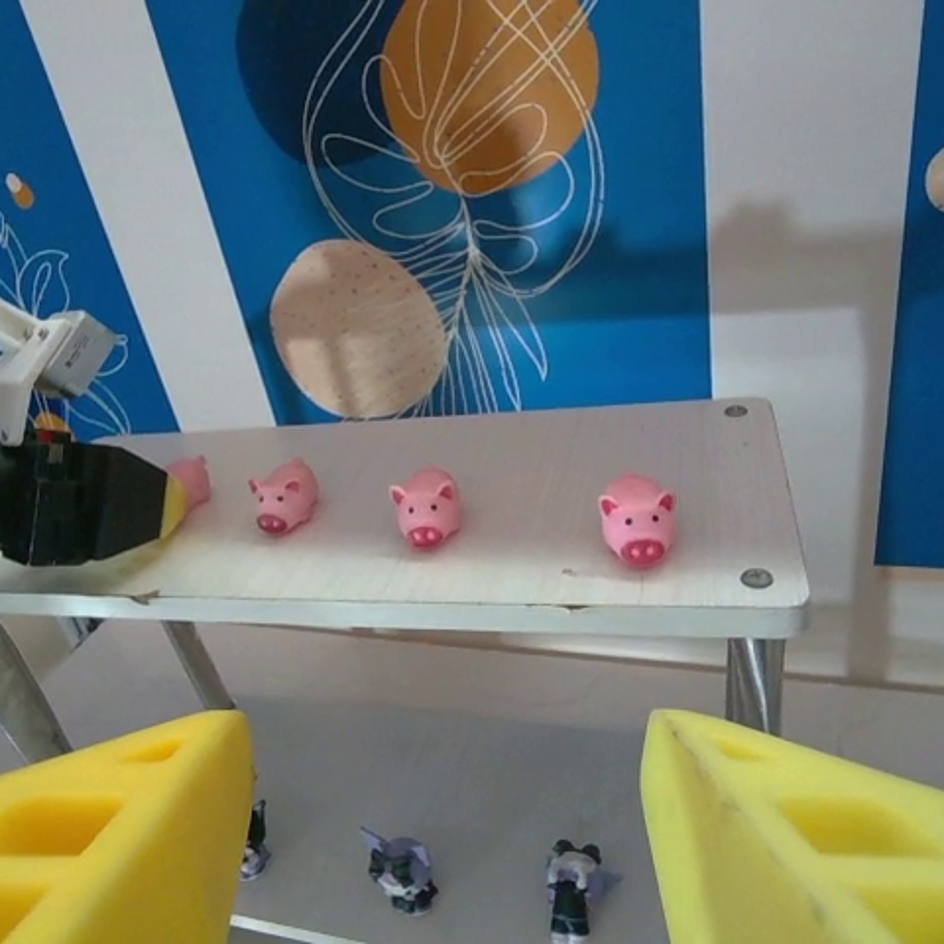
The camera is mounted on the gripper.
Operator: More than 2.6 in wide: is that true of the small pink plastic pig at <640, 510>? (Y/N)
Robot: N
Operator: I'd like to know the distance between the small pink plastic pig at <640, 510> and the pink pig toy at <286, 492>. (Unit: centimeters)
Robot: about 18.9 cm
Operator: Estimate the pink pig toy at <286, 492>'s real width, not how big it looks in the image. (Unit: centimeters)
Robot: about 3.6 cm
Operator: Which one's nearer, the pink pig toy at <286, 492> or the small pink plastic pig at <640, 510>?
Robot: the small pink plastic pig
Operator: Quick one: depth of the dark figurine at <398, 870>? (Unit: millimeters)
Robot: about 491 mm
